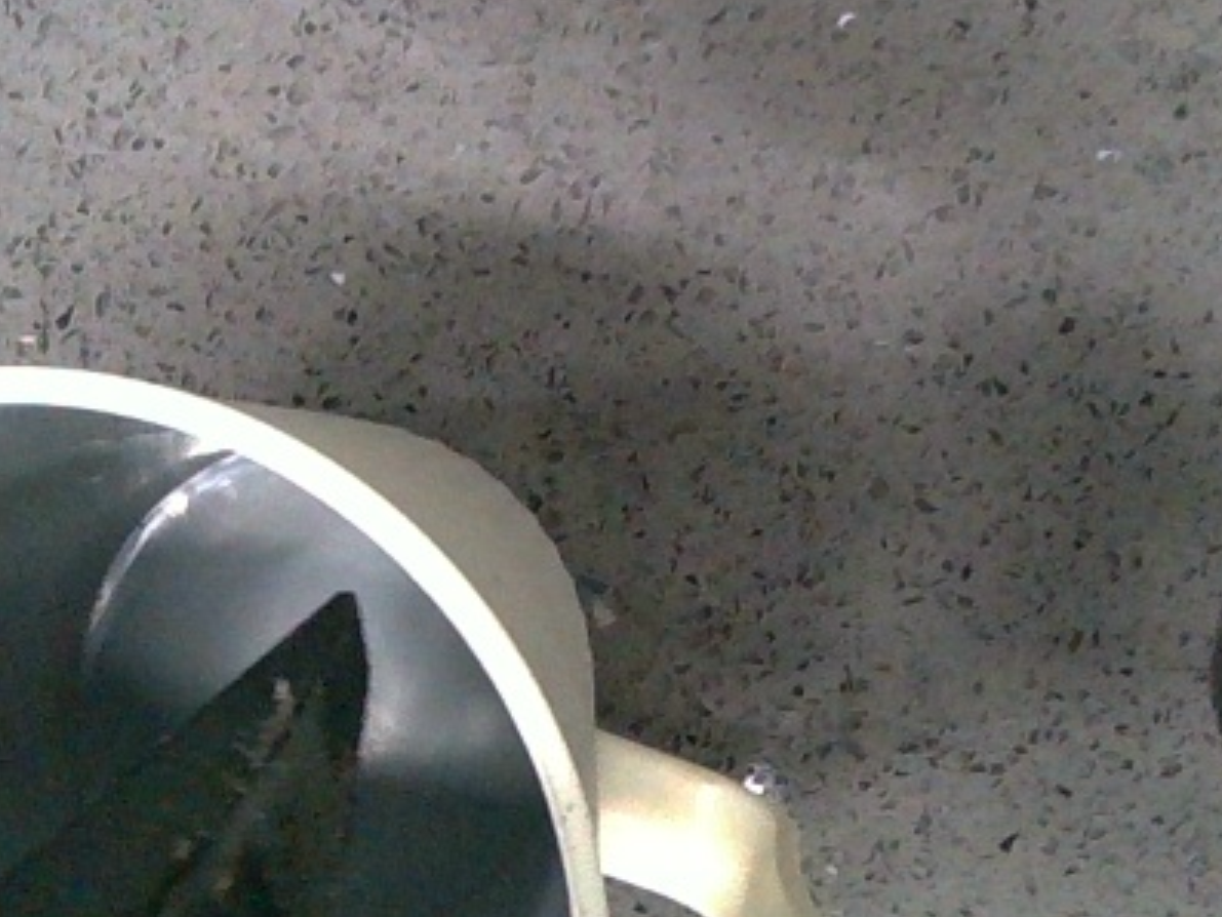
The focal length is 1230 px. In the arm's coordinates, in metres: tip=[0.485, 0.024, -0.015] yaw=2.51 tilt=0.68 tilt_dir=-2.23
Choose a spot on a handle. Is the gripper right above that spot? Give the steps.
Handle: pixel (681, 835)
Spot straight below the gripper: (704, 589)
Offset right in the image ≈ -0.004 m
Offset up in the image ≈ -0.027 m
Image right, in the arm's axes = (cos(yaw), sin(yaw)) = (cos(2.51), sin(2.51)) = (-0.807, 0.590)
Image up, in the arm's axes = (-sin(yaw), cos(yaw)) = (-0.590, -0.807)
Move = offset right · image right + offset up · image up = -0.004 · (-0.807, 0.590) + (-0.027) · (-0.590, -0.807) = (0.019, 0.019) m
New position = tip + move = (0.485, 0.024) + (0.019, 0.019) = (0.504, 0.043) m
Distance to move = √(0.019² + 0.019²) = 0.027 m
Lined up (within 0.02 m)? 0.027 ≥ 0.02, so no
